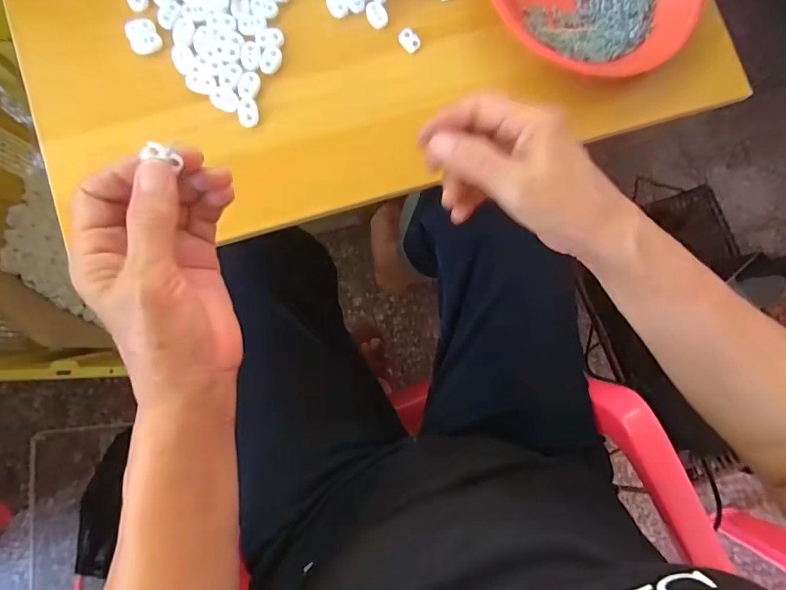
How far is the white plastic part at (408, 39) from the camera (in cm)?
37.8
